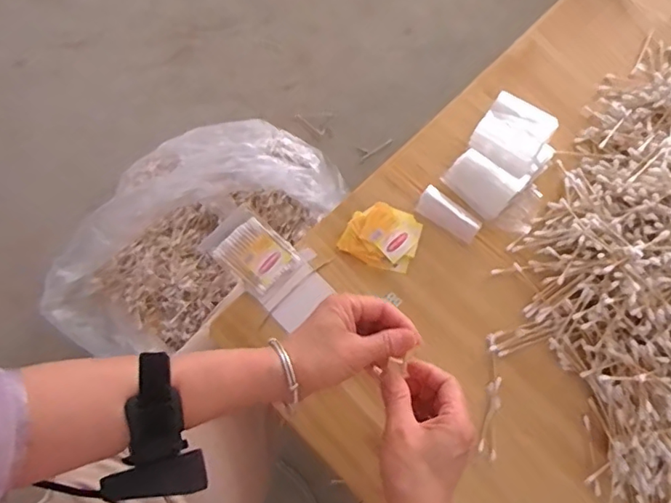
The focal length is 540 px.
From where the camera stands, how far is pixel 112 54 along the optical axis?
4.140ft

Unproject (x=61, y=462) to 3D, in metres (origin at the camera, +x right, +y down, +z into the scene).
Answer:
(-0.177, 0.136, 0.353)

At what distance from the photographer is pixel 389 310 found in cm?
42.9

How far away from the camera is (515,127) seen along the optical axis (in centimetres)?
54.9

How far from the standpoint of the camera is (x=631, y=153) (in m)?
0.535

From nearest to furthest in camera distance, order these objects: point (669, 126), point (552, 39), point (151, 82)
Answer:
point (669, 126), point (552, 39), point (151, 82)

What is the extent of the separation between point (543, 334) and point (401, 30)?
84.8 centimetres

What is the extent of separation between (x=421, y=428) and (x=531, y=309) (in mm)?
197

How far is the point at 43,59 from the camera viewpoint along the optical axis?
4.092 feet

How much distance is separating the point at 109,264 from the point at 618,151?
2.545ft

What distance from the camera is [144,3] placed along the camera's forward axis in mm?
1249

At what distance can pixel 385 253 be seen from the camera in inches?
21.18

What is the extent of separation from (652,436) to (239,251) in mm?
410

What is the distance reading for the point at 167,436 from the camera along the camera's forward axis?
1.227 feet

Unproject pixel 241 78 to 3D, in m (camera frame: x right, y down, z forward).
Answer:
(-0.201, -0.372, 1.166)

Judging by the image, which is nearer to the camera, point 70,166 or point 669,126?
point 669,126

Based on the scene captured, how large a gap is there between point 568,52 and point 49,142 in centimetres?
113.3

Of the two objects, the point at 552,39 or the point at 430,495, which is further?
the point at 552,39

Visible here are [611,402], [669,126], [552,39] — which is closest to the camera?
[611,402]

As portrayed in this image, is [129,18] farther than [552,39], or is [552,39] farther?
[129,18]

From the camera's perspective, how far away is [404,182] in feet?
1.845

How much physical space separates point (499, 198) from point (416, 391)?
0.213 meters

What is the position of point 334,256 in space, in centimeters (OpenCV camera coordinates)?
(-0.1, 0.5, 54.6)
